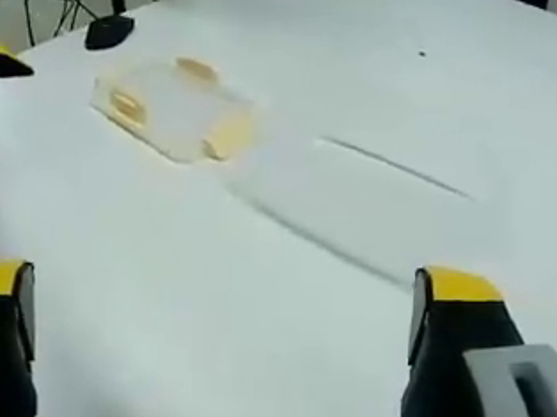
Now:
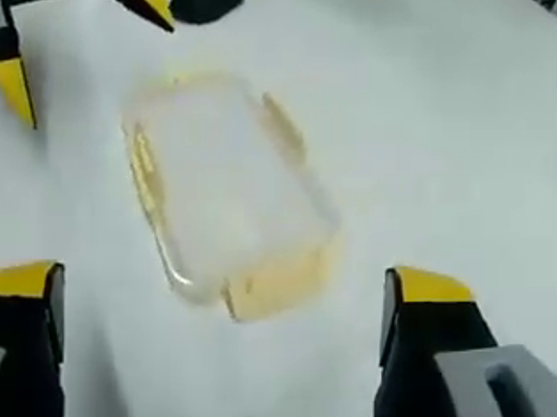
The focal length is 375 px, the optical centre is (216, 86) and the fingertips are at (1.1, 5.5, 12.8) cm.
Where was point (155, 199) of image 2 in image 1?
[141, 122]
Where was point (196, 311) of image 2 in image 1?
[190, 166]
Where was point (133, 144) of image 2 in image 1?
[111, 103]
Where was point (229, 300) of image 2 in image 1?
[206, 154]
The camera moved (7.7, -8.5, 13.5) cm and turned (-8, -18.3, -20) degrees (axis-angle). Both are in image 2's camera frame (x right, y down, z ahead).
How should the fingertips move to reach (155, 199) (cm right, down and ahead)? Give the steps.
Same point in image 1: (141, 122)
Lens distortion: small
With the camera's turn undone = (141, 122) rotated by (8, 18.3, 20) degrees = (261, 63)
Parallax in y = 63 - 199 = -136 px
Pixels from centre = 63 - 86 = -23 px
Depth = (focal length · move down - pixels from centre · move ahead) / parallax = (375 · (-8.5) - (-23) · 13.5) / (-136) = (-3187.5 - (-310.5)) / (-136) = -2877 / (-136) = 21.2 cm
Right of the camera ≈ -3.6 cm
Down from the camera ≈ 6.7 cm
Offset = (right, down, depth) - fingertips = (-3.6, 6.7, 21.2) - (1.1, 5.5, 12.8) = (-4.7, 1.2, 8.4) cm
Would closing now pinch that exact spot? no
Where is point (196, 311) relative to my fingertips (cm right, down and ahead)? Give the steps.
Same point in image 1: (190, 166)
Lens distortion: too large to triangulate
Depth ≈ 17.1 cm
Right of the camera ≈ -1.1 cm
Down from the camera ≈ 11.8 cm
Offset = (right, down, depth) - fingertips = (-1.1, 11.8, 17.1) - (1.1, 5.5, 12.8) = (-2.2, 6.3, 4.3) cm
Would closing now pinch that exact spot? no
